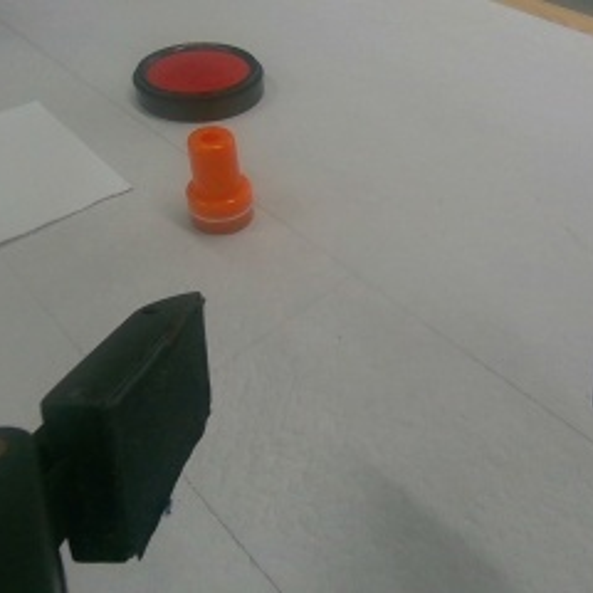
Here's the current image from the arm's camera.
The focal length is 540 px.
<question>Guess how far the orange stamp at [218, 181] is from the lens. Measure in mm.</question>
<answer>203</answer>
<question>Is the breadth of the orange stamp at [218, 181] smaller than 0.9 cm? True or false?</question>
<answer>false</answer>
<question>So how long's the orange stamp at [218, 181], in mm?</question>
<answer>41</answer>
